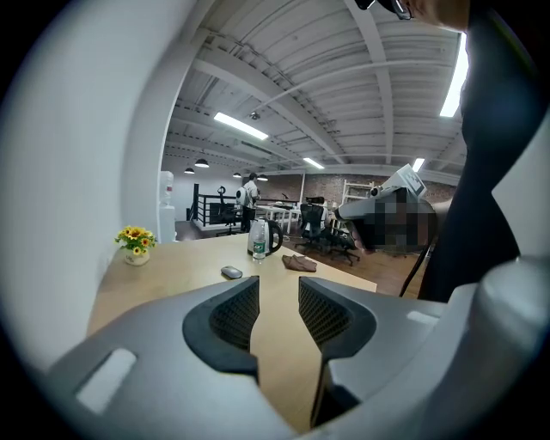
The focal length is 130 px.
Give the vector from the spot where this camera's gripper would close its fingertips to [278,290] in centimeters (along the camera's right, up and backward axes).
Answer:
(-0.4, -22.6, -35.3)

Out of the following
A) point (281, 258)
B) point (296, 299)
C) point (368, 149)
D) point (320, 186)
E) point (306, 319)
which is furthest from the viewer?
point (320, 186)

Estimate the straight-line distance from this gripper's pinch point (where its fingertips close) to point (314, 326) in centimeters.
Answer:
4.6

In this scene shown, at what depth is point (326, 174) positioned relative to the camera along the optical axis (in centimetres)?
459.6

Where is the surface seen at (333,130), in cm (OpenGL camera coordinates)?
(134.1, 207.1, -258.9)

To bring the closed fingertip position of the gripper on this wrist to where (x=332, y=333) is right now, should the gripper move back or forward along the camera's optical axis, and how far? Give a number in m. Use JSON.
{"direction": "back", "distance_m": 0.053}

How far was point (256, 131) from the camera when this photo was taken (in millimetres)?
2240

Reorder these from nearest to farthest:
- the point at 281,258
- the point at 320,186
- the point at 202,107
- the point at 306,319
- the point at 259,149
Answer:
the point at 306,319 < the point at 281,258 < the point at 202,107 < the point at 259,149 < the point at 320,186

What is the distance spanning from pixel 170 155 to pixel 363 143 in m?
6.562

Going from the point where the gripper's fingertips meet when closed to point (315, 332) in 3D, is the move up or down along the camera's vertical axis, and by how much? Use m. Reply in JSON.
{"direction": "down", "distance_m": 0.027}

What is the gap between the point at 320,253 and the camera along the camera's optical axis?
2586 mm

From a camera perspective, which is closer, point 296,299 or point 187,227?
point 296,299

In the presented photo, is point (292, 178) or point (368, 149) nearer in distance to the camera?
point (368, 149)

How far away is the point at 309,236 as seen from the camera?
2.438m

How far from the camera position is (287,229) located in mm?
3823

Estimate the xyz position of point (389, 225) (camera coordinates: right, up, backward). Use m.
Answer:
(0.173, -0.012, -0.163)

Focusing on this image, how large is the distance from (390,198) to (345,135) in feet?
11.647

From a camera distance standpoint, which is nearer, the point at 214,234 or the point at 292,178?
the point at 214,234

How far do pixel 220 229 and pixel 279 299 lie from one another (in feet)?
10.374

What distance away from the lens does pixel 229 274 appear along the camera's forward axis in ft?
1.610

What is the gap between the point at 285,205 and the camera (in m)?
3.821

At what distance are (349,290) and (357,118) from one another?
3.119m

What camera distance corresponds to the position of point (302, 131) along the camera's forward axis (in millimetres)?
2951

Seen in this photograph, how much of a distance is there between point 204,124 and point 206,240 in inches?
118.04

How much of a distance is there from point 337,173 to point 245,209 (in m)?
3.585

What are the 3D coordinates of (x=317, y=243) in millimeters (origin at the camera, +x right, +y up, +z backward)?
(955, -613, -2959)

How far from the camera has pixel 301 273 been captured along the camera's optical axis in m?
0.590
